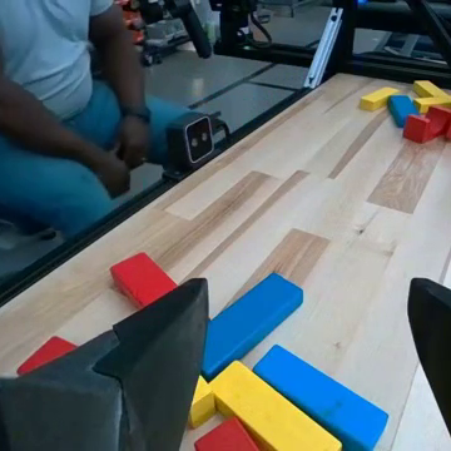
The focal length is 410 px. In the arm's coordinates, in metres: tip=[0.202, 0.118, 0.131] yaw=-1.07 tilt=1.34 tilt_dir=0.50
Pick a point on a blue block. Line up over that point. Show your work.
Blue block: at (247, 321)
Where the gripper would land: below the image
Error right in the image ≈ -0.027 m
Error up in the image ≈ 0.106 m
Image right, in the arm's axes = (cos(yaw), sin(yaw)) = (cos(-1.07), sin(-1.07)) = (0.480, -0.877)
Image up, in the arm's axes = (-sin(yaw), cos(yaw)) = (0.877, 0.480)
Move = error right × image right + error up × image up = -0.027 × (0.480, -0.877) + 0.106 × (0.877, 0.480) = (0.080, 0.075) m
New position = tip + move = (0.202, 0.118) + (0.080, 0.075) = (0.282, 0.193) m
Distance to move = √(0.080² + 0.075²) = 0.110 m
Lined up before the move (within 0.02 m)? 0.110 ≥ 0.02, so no
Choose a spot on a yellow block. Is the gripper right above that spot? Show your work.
Yellow block: at (283, 430)
Where the gripper would land: below the image
Error right in the image ≈ -0.005 m
Error up in the image ≈ 0.034 m
Image right, in the arm's axes = (cos(yaw), sin(yaw)) = (cos(-1.07), sin(-1.07)) = (0.480, -0.877)
Image up, in the arm's axes = (-sin(yaw), cos(yaw)) = (0.877, 0.480)
Move = error right × image right + error up × image up = -0.005 × (0.480, -0.877) + 0.034 × (0.877, 0.480) = (0.027, 0.021) m
New position = tip + move = (0.202, 0.118) + (0.027, 0.021) = (0.229, 0.139) m
Distance to move = √(0.027² + 0.021²) = 0.034 m
Lined up (within 0.02 m)? 0.034 ≥ 0.02, so no
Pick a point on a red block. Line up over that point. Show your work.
Red block: at (144, 282)
Where the gripper would land: below the image
Error right in the image ≈ -0.103 m
Error up in the image ≈ 0.141 m
Image right, in the arm's axes = (cos(yaw), sin(yaw)) = (cos(-1.07), sin(-1.07)) = (0.480, -0.877)
Image up, in the arm's axes = (-sin(yaw), cos(yaw)) = (0.877, 0.480)
Move = error right × image right + error up × image up = -0.103 × (0.480, -0.877) + 0.141 × (0.877, 0.480) = (0.074, 0.158) m
New position = tip + move = (0.202, 0.118) + (0.074, 0.158) = (0.276, 0.276) m
Distance to move = √(0.074² + 0.158²) = 0.174 m
Lined up before the move (within 0.02 m)? 0.174 ≥ 0.02, so no
